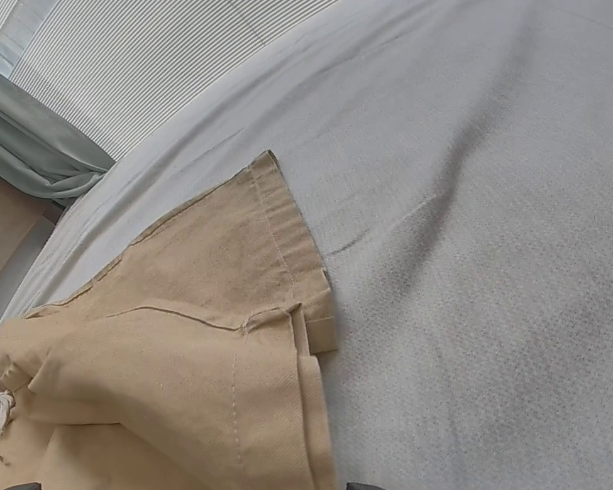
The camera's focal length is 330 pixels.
Prompt: how far away is point [56, 75] from the camera in this shot
[millimetres]
Response: around 969mm

Prompt: I'd like to know which is nearer the camera: point [326, 113] or point [430, 397].
Response: point [430, 397]

Prompt: What's the camera depth reading for point [470, 354]? [millimetres]
Response: around 116mm

Prompt: Is point [149, 238] less than 250mm from the camera? Yes or no?
Response: no

Prompt: i need the depth for point [90, 142]
[millimetres]
Response: around 1096mm

Prompt: How distant is point [470, 354] from point [326, 113]? [millimetres]
Response: around 265mm

Prompt: Straight-line distance, point [56, 75] to point [149, 238]? [millimetres]
Response: around 1183mm

Prompt: Range to point [121, 92]? [millimetres]
Response: around 1067mm

